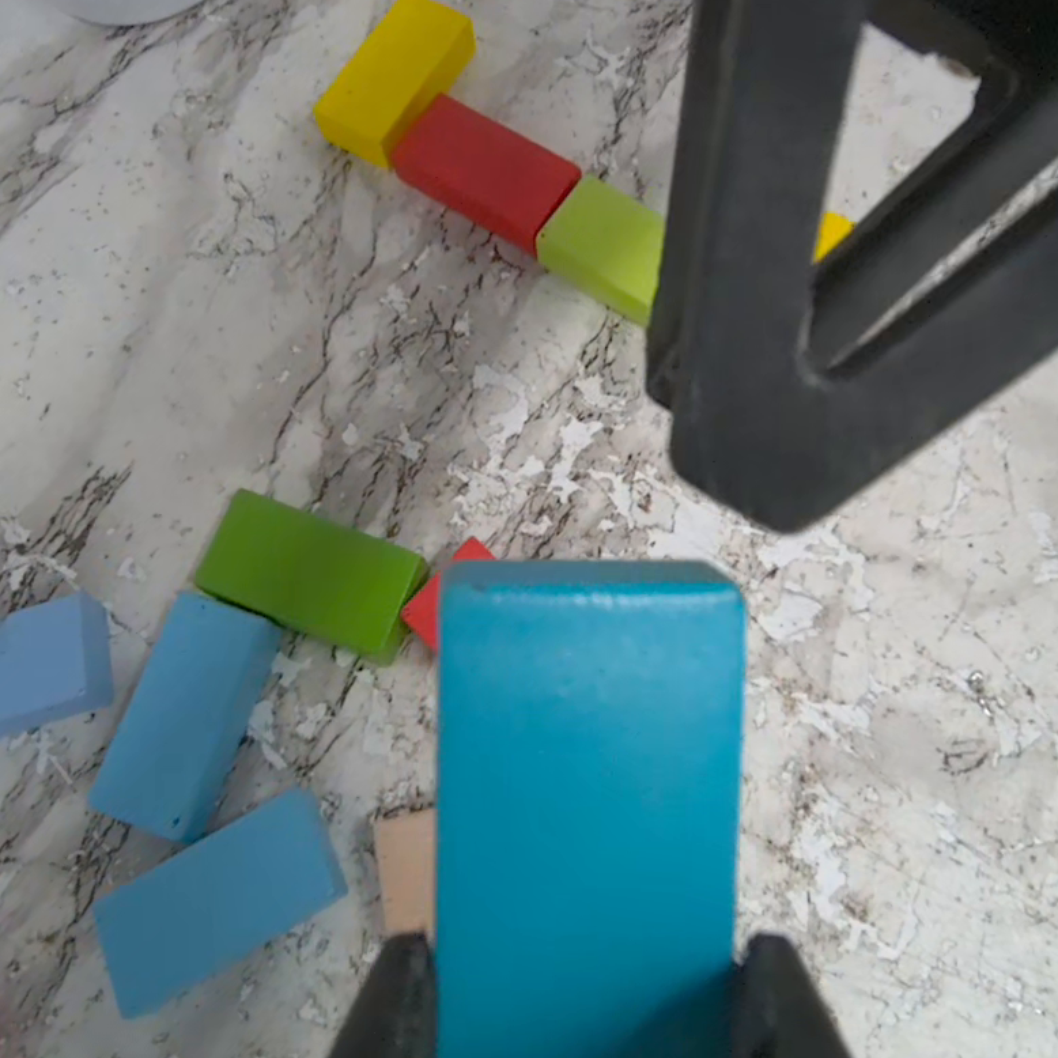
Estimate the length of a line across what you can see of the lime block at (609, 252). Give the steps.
True span ≈ 3.3 cm
Opposite edges: (584, 293), (640, 205)
Apparent span = √((640 - 584)² + (293 - 205)²) = 104 px
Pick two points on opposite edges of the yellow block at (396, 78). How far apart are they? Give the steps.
True span ≈ 6.4 cm
Opposite edges: (341, 150), (449, 9)
Apparent span = √((449 - 341)² + (150 - 9)²) = 178 px
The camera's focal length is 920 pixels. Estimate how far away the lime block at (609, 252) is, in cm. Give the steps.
Depth = focal length × true span / apparent span = 920 × 3.3 / 104 = 29.2 cm
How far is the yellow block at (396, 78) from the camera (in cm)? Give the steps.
Depth = focal length × true span / apparent span = 920 × 6.4 / 178 = 33.1 cm
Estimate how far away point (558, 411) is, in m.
0.293
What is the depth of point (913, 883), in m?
0.240
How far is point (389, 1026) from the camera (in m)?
0.078
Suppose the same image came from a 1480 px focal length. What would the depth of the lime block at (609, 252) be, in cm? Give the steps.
Depth = focal length × true span / apparent span = 1480 × 3.3 / 104 = 47.0 cm
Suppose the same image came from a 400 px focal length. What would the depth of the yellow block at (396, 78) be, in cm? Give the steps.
Depth = focal length × true span / apparent span = 400 × 6.4 / 178 = 14.4 cm
